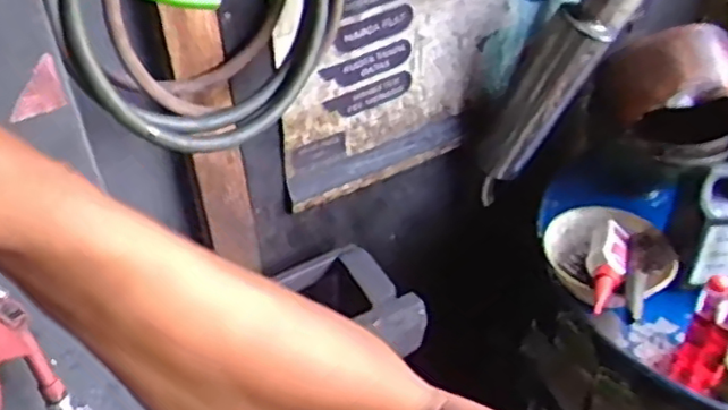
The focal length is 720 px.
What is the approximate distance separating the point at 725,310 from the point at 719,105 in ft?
0.862

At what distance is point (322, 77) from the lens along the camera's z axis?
0.837m

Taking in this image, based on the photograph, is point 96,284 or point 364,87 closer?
point 96,284

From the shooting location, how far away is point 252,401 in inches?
12.72

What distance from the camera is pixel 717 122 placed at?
0.924 metres

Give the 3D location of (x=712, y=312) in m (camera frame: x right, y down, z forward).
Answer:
(0.373, 0.115, 0.795)

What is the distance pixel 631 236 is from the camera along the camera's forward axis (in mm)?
938

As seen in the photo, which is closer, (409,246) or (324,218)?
(324,218)

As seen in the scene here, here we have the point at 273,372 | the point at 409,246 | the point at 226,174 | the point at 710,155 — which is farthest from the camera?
the point at 409,246

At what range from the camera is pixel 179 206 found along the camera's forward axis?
846mm

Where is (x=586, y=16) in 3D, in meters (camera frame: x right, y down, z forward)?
(0.254, -0.216, 0.835)

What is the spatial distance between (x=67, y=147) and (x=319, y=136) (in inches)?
14.41

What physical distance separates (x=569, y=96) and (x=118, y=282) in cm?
73.8

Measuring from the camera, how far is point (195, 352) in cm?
29.9

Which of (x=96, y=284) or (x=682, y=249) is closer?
(x=96, y=284)

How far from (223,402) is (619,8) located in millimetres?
699

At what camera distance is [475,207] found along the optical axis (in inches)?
42.27

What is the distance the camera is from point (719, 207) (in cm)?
84.2

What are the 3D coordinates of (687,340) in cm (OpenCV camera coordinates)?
(37.2, 15.6, 85.4)

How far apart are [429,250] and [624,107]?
35.2 cm

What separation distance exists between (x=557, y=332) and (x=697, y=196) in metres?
0.239

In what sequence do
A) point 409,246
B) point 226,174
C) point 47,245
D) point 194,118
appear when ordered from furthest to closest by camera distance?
1. point 409,246
2. point 226,174
3. point 194,118
4. point 47,245

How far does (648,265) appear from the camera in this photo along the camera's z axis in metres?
0.861
